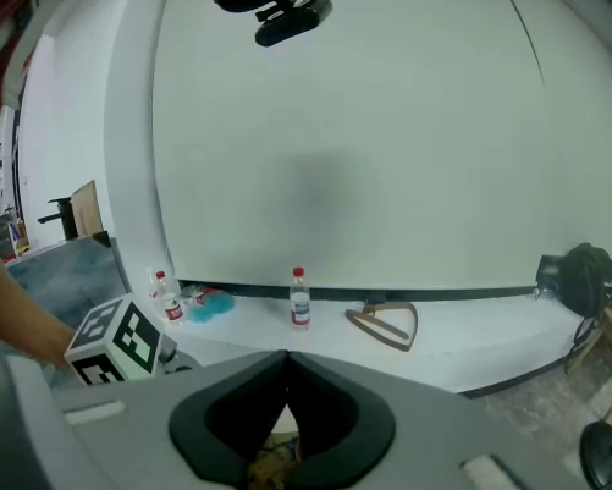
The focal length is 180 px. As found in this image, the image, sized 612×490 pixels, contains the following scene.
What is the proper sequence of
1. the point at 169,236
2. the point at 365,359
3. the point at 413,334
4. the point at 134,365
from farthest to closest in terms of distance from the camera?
1. the point at 169,236
2. the point at 413,334
3. the point at 365,359
4. the point at 134,365

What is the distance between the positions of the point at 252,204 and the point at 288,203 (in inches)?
4.95

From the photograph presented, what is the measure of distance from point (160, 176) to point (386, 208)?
85.0 cm

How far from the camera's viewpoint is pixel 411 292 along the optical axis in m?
0.724

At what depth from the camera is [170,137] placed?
549mm

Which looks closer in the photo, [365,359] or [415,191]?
[365,359]

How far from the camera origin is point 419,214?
546 millimetres

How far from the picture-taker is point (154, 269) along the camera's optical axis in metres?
0.626

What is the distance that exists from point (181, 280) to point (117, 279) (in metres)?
0.324

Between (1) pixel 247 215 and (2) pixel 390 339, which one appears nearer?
(2) pixel 390 339

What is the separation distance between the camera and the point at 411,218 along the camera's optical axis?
553 millimetres

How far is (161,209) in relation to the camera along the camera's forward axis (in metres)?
0.637

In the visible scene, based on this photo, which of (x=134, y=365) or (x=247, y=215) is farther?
(x=247, y=215)

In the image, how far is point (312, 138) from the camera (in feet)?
1.704

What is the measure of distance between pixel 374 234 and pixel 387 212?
8.1cm

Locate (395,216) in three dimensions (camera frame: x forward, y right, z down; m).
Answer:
(0.558, 0.282, -0.091)

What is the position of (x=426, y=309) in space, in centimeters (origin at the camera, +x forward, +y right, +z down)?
(66.1, 50.1, 25.4)

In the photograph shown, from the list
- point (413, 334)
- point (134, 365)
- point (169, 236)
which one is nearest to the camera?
point (134, 365)

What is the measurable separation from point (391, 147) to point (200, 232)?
72.0cm

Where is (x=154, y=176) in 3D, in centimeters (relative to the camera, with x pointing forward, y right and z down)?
(61.1, -62.9, -30.6)

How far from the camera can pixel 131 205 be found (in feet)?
1.696

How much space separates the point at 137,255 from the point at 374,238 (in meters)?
0.877

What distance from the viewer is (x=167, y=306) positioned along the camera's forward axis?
55.4 centimetres
